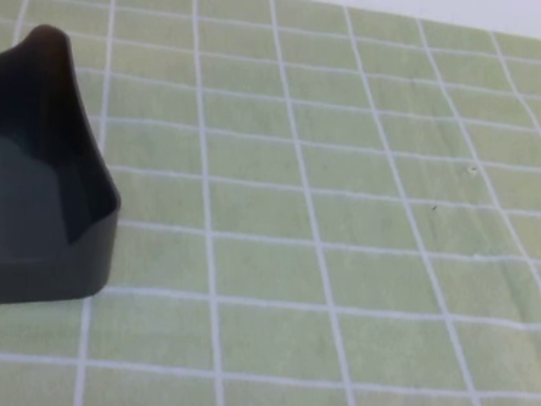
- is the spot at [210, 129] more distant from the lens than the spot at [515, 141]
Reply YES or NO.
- NO
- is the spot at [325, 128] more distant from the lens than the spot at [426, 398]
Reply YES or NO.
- YES
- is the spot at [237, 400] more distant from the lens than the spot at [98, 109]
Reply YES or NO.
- NO
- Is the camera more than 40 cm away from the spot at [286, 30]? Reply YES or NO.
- YES
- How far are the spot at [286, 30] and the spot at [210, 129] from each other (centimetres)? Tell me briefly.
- Straight line: 14.0 cm.
